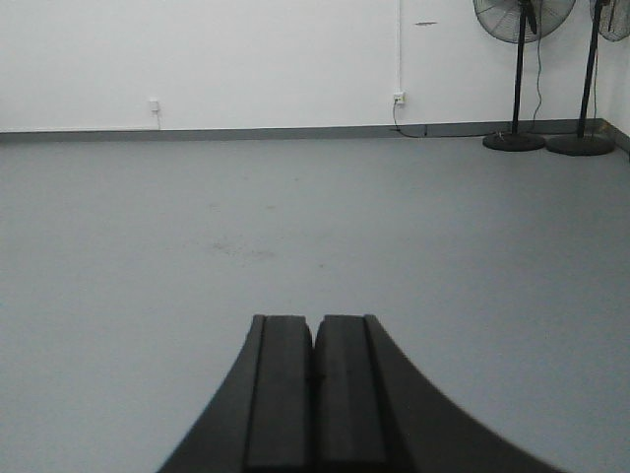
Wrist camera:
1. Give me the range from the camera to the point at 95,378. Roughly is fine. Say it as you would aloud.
one hundred fifty-one centimetres
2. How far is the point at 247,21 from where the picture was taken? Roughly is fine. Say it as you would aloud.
three hundred sixty-five centimetres
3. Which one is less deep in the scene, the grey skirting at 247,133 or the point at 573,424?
the point at 573,424
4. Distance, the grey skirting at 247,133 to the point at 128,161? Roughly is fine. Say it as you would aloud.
ninety-four centimetres
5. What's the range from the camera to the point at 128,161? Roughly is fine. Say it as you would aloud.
three hundred sixty-eight centimetres
